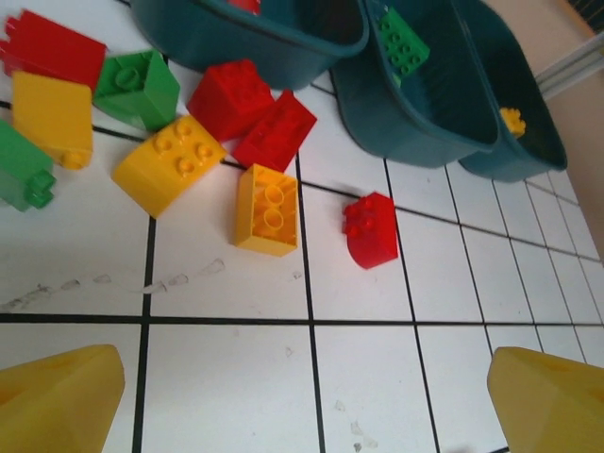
1. L/R offset to the flatter green brick at (137, 89) from the tips? A rough figure will do. Write numbers in words.
left by nine centimetres
2. The tile at (229, 387), left of the hand or right of it?
left
3. how far ahead along the gripper direction is the flatter green brick at (137, 89)
A rough figure will do. Write numbers in words.
fourteen centimetres
4. Vertically, in the gripper's view, how far is the tile at (229, 387) from the jaws' center line? A rough figure will do. Write numbers in words.
down by nine centimetres
5. Compute the depth of the tile at (229, 387) in camera coordinates. A rough figure will do. Write numbers in words.
nineteen centimetres
